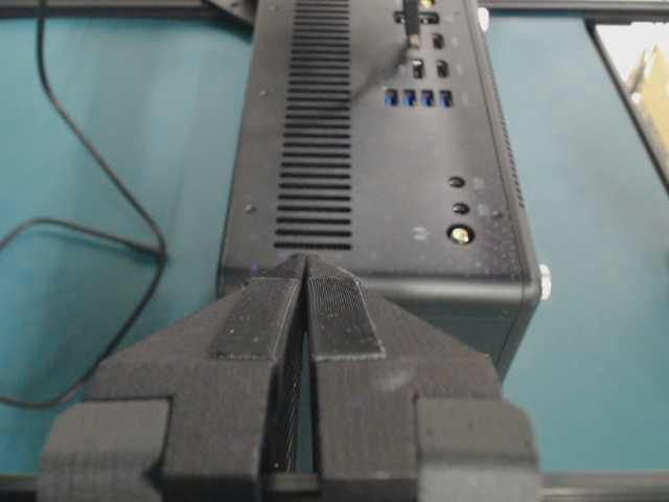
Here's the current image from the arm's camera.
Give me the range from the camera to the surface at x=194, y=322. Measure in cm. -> About 10.4 cm.
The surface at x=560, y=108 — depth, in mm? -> About 604 mm.
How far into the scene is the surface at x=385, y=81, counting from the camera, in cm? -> About 31.2 cm.
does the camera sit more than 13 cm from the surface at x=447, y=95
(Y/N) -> Y.
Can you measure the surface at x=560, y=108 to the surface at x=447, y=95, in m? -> About 0.339 m.
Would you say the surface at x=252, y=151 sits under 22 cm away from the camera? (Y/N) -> N.
